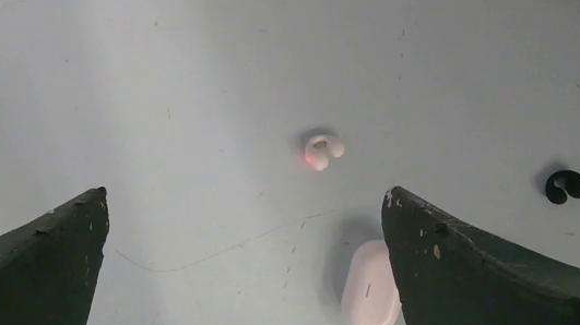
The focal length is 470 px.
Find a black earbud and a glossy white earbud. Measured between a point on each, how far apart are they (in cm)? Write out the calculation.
Black earbud: at (567, 182), depth: about 33.4 cm
Glossy white earbud: at (323, 146), depth: about 34.2 cm
Offset in the image plane: about 17.5 cm
Depth offset = 34.2 - 33.4 = 0.8 cm
Straight-line distance = sqrt(offset in the image plane^2 + depth offset^2) = sqrt(17.5^2 + 0.8^2) = 17.5 cm
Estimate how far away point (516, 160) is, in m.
0.339
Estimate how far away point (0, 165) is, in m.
0.351
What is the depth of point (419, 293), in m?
0.116
